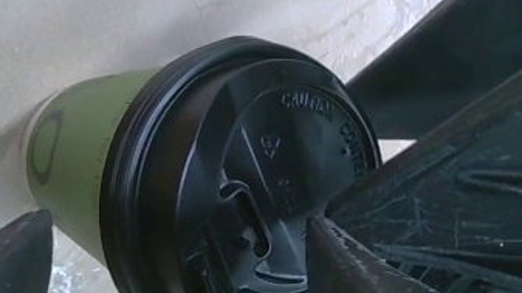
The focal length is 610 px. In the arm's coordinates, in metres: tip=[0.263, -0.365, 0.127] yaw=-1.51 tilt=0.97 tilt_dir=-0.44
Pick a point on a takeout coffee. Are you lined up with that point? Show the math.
Takeout coffee: pixel (169, 193)
Where the gripper would land if lowered straight down: (176, 227)
Gap right in the picture ≈ -0.004 m
Gap up in the picture ≈ 0.008 m
Picture right, in the arm's axes = (cos(yaw), sin(yaw)) = (cos(-1.51), sin(-1.51)) = (0.061, -0.998)
Picture up, in the arm's axes = (-sin(yaw), cos(yaw)) = (0.998, 0.061)
Move = gap right × picture right + gap up × picture up = -0.004 × (0.061, -0.998) + 0.008 × (0.998, 0.061) = (0.008, 0.004) m
Target = tip + move = (0.263, -0.365) + (0.008, 0.004) = (0.271, -0.361) m
Distance to move = √(0.008² + 0.004²) = 0.009 m
Lined up (within 0.02 m)? 0.009 < 0.02, so yes
